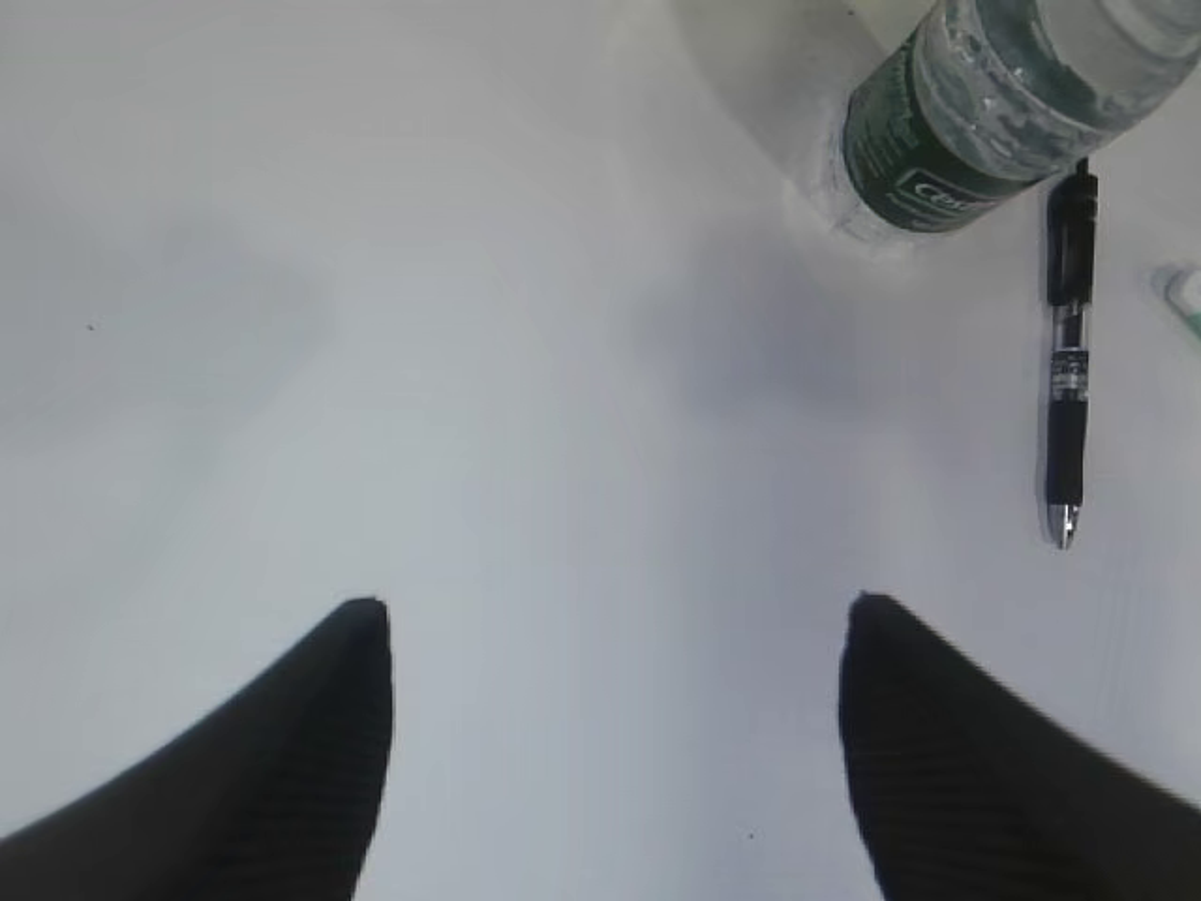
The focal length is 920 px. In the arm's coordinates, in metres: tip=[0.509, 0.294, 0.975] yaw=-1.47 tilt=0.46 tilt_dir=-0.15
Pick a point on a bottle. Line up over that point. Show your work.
Bottle: pixel (1003, 92)
Where the gripper would land: (537, 557)
Offset right in the picture ≈ 0.111 m
Offset up in the picture ≈ 0.124 m
Picture right, in the arm's axes = (cos(yaw), sin(yaw)) = (cos(-1.47), sin(-1.47)) = (0.101, -0.995)
Picture up, in the arm's axes = (-sin(yaw), cos(yaw)) = (0.995, 0.101)
Move = offset right × picture right + offset up × picture up = 0.111 × (0.101, -0.995) + 0.124 × (0.995, 0.101) = (0.135, -0.098) m
New position = tip + move = (0.509, 0.294) + (0.135, -0.098) = (0.644, 0.196) m
Length of the move = √(0.135² + (-0.098)²) = 0.167 m
Lined up before the move (within 0.02 m)? 0.167 ≥ 0.02, so no
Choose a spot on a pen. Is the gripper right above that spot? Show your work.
Pen: pixel (1074, 201)
Where the gripper would land: (537, 557)
Offset right in the picture ≈ 0.196 m
Offset up in the picture ≈ 0.131 m
Picture right, in the arm's axes = (cos(yaw), sin(yaw)) = (cos(-1.47), sin(-1.47)) = (0.101, -0.995)
Picture up, in the arm's axes = (-sin(yaw), cos(yaw)) = (0.995, 0.101)
Move = offset right × picture right + offset up × picture up = 0.196 × (0.101, -0.995) + 0.131 × (0.995, 0.101) = (0.150, -0.182) m
New position = tip + move = (0.509, 0.294) + (0.150, -0.182) = (0.659, 0.112) m
Length of the move = √(0.150² + (-0.182)²) = 0.236 m
Lined up (within 0.02 m)? 0.236 ≥ 0.02, so no
